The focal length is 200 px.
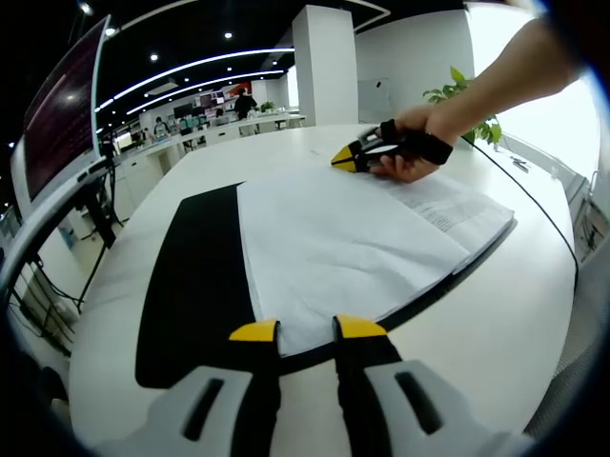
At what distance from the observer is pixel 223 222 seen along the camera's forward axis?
9.38 inches

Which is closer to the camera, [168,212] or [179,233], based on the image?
[179,233]

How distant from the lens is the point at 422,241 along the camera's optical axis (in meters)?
0.166

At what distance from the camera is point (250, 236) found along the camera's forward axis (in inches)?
8.07

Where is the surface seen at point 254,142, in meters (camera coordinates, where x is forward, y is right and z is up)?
(0.712, -0.203, 0.337)

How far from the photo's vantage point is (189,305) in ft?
0.448

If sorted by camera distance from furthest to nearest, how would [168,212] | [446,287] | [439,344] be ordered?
1. [168,212]
2. [446,287]
3. [439,344]

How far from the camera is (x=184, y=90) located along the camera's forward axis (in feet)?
14.237

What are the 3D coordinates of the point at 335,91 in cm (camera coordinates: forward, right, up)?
(236.0, 39.7, 195.3)

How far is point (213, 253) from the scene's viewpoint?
18.9 centimetres

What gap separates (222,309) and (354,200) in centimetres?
18.9

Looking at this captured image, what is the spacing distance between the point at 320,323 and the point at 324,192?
18.3cm

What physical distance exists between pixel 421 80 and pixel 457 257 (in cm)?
307.2

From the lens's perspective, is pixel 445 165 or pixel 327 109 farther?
pixel 327 109

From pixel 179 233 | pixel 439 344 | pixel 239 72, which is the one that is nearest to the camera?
pixel 439 344

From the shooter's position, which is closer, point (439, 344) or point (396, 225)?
point (439, 344)

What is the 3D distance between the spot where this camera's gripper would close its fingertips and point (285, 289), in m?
0.037

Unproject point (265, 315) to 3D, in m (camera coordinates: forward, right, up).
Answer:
(0.127, -0.029, -0.060)

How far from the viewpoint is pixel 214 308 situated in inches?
5.29

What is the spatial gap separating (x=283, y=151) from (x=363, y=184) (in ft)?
1.036

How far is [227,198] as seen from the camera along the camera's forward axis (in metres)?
0.295

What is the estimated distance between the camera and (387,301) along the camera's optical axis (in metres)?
0.126

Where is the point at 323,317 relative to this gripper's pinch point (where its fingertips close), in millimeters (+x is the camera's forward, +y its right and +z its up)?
(7, 7, 0)

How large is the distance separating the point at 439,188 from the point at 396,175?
0.243 feet

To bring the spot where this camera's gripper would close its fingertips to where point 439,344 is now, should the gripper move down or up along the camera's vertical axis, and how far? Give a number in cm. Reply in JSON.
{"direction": "down", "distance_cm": 1.8}

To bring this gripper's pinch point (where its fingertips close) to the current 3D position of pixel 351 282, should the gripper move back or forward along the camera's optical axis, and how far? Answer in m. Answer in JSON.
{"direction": "forward", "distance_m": 0.028}

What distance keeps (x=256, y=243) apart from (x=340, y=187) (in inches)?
5.67
